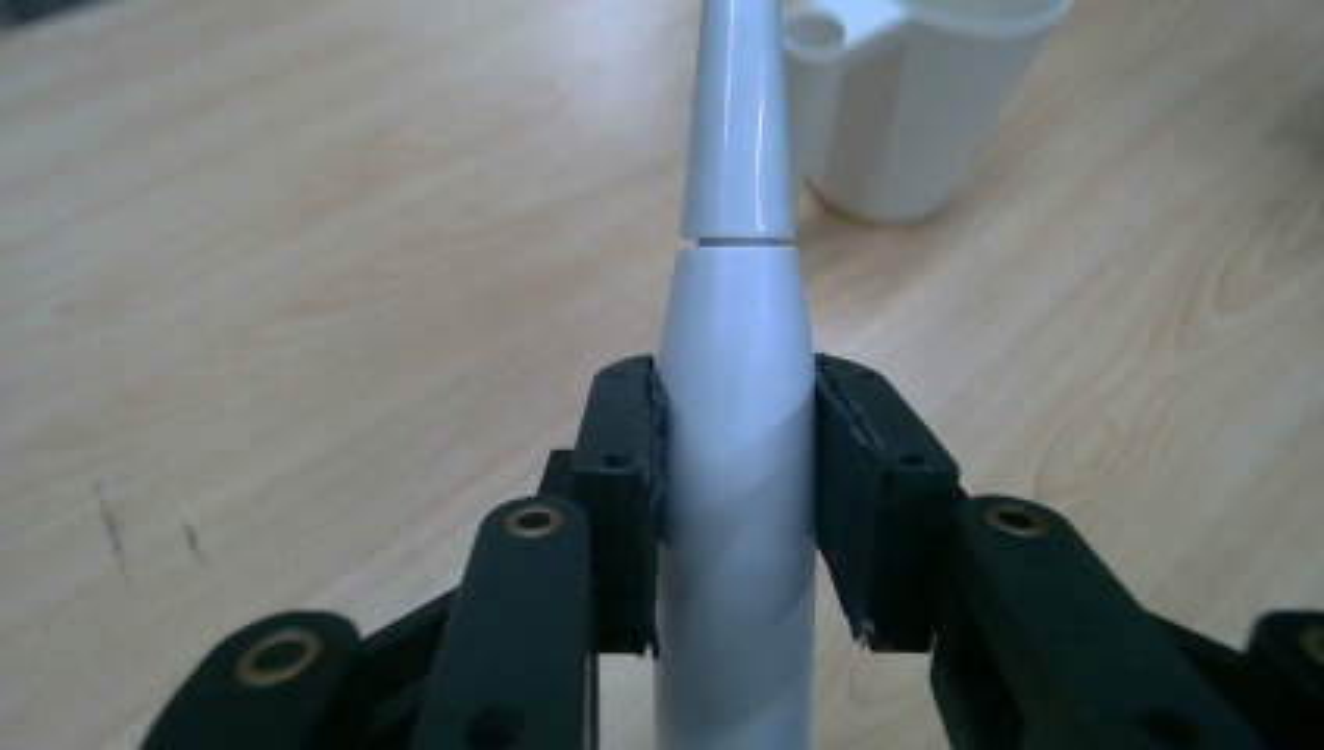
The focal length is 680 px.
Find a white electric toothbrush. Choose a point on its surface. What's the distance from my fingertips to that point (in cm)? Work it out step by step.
Where the fingertips would meet: pixel (720, 420), depth ≈ 11.4 cm
White electric toothbrush: pixel (738, 348), depth ≈ 8.7 cm
Forward = object depth - fingertip depth = 8.7 - 11.4 = -2.7 cm
Right of the fingertips ≈ 0.0 cm
Down from the fingertips ≈ -1.1 cm
Straight-line distance = √(forward² + right² + down²) = √((-2.7)² + 0.0² + (-1.1)²) = 2.9 cm
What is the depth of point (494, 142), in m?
0.310
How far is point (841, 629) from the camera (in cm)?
21.5
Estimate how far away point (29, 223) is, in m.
0.283
